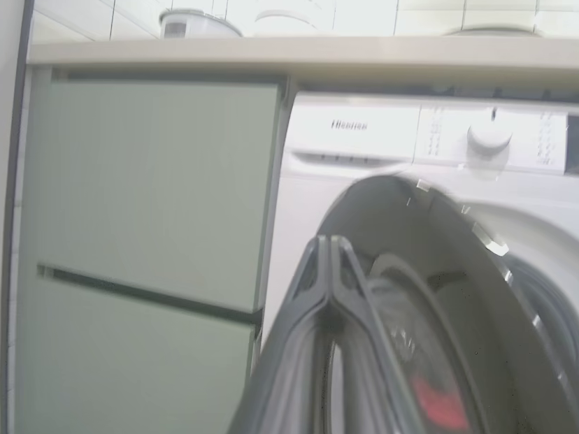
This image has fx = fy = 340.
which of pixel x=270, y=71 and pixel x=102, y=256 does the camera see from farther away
That would be pixel x=102, y=256.
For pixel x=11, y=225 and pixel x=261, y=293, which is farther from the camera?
Pixel x=11, y=225 is further away.
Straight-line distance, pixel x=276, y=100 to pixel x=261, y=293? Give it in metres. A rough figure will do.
It comes to 0.33 m.
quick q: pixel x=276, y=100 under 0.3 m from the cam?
No.
